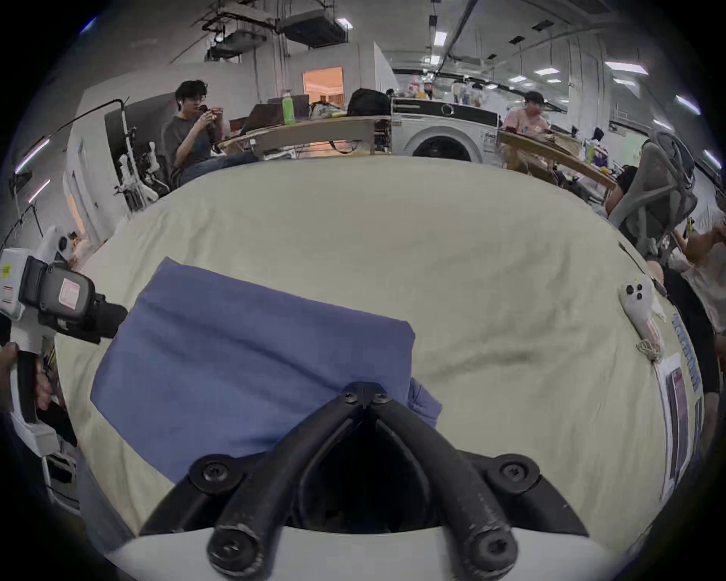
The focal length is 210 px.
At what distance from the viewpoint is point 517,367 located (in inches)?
5.22

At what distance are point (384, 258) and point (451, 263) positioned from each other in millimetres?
73

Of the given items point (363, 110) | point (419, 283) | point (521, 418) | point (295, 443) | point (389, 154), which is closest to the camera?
point (295, 443)

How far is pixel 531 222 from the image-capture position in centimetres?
30.0

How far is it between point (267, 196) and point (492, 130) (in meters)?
1.175

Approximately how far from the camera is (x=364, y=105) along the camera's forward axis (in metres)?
0.818

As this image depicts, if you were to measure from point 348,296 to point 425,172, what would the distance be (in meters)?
0.504

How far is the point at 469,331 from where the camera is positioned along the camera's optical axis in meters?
0.157

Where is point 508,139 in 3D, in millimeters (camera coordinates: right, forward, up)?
(783, 787, 816)

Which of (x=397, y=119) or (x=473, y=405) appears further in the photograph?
(x=397, y=119)

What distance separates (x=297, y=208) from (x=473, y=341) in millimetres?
327

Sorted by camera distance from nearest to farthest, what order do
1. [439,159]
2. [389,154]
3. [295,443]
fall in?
[295,443], [439,159], [389,154]

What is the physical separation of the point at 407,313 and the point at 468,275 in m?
0.084

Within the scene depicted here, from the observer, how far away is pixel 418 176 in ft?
1.552

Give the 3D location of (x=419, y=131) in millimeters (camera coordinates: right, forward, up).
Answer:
(300, 913, 845)

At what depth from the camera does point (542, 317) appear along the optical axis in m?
0.158

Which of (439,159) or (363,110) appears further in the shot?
(363,110)

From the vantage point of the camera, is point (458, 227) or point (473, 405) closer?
point (473, 405)

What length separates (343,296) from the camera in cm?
18.8

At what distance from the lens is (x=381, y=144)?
1057mm

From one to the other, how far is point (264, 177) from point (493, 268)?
25.87 inches

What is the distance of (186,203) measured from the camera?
483 mm

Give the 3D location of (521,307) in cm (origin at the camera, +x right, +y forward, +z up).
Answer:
(15.1, 16.9, -1.6)
